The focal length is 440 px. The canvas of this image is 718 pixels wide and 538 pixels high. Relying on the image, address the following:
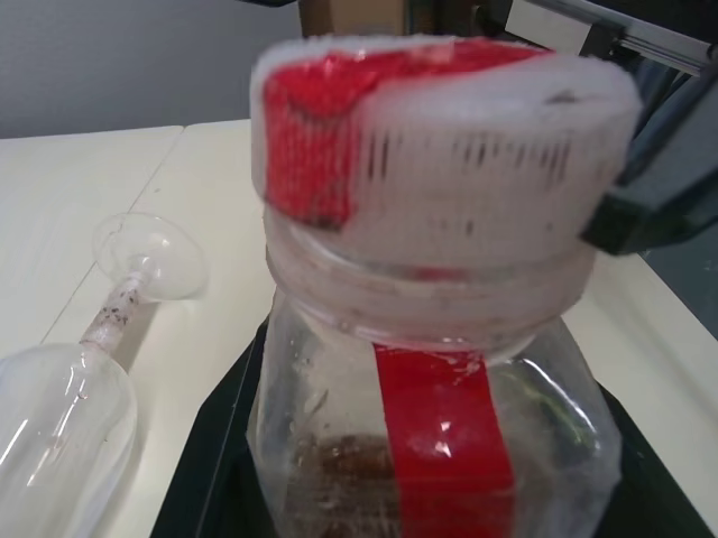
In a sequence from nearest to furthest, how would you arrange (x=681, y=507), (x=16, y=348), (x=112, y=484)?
1. (x=681, y=507)
2. (x=112, y=484)
3. (x=16, y=348)

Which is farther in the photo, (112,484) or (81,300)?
(81,300)

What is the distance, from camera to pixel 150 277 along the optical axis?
336 mm

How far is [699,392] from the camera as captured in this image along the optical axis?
0.226 meters

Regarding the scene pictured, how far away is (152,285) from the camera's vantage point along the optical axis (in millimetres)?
329

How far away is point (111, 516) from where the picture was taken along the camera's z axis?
199 mm

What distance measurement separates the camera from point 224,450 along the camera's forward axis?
6.1 cm

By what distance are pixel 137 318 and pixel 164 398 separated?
8.0 cm

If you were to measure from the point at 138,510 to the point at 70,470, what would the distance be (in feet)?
0.154

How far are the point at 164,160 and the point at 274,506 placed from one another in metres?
0.540

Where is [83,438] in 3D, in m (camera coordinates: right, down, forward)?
(-0.144, 0.088, 0.228)

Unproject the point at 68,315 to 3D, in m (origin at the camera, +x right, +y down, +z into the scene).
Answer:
(-0.209, 0.033, 0.316)

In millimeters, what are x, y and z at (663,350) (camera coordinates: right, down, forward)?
(170, 46, 249)

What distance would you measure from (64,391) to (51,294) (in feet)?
0.423

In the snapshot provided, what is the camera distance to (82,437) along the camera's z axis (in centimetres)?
22.9

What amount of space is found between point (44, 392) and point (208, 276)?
0.123 metres

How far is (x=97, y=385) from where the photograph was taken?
25.0 cm

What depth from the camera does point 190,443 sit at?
64 mm

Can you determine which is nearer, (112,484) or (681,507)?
(681,507)

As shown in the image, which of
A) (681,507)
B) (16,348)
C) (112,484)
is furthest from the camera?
(16,348)

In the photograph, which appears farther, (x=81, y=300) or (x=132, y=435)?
(x=81, y=300)

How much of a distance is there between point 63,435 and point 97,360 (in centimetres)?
4.2

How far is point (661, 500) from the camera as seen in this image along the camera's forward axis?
60mm
